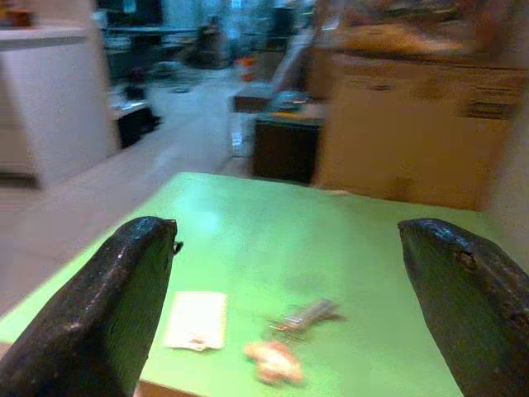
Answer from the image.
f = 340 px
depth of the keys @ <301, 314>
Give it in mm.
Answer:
Somewhere near 376 mm.
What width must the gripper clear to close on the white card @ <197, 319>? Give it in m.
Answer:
I'd say 0.064 m.
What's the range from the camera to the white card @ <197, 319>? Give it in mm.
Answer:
Roughly 371 mm.
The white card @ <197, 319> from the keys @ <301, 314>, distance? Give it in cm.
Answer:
Roughly 11.6 cm.
